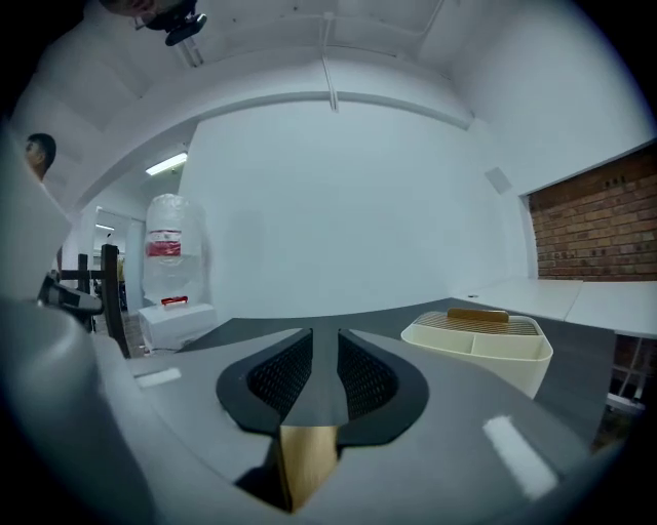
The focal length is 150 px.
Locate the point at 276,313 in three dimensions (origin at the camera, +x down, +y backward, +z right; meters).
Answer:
(0.256, -0.680, -0.238)

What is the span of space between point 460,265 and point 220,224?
1.319 m

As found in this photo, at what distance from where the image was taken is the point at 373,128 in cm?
75.3

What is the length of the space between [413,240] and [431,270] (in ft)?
0.614

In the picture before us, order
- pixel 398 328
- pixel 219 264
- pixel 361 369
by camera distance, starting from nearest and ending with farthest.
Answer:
1. pixel 361 369
2. pixel 398 328
3. pixel 219 264

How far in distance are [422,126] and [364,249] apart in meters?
0.990

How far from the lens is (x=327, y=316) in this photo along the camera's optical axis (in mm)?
681

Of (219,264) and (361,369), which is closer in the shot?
(361,369)

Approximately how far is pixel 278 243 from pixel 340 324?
444 millimetres

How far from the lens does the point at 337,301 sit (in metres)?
0.693

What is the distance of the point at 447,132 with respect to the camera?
78.5 cm

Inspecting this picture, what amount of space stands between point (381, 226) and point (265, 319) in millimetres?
703

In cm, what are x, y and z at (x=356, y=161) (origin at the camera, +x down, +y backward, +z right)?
(-51.0, -73.5, 15.1)

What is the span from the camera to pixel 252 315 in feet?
2.211

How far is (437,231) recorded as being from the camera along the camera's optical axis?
73.2 cm

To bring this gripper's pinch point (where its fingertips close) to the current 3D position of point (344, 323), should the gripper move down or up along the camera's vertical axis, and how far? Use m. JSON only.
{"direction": "down", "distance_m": 0.207}

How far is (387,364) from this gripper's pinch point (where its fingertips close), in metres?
0.057

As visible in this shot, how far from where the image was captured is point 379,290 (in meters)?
0.703

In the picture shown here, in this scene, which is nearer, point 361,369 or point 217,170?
point 361,369

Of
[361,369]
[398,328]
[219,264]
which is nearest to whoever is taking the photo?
[361,369]

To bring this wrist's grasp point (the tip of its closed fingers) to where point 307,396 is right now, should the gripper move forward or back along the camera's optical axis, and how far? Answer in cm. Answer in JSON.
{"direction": "forward", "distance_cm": 12.5}

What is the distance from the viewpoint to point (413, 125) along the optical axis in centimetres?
77.1

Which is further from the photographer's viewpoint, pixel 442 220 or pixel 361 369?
pixel 442 220

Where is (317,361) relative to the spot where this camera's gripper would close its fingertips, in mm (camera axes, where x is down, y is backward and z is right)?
(208, -243, -19)

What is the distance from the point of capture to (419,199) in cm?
73.7

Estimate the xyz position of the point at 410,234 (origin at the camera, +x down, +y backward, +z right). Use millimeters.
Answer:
(-120, -724, 413)

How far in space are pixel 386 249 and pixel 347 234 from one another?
0.661 feet
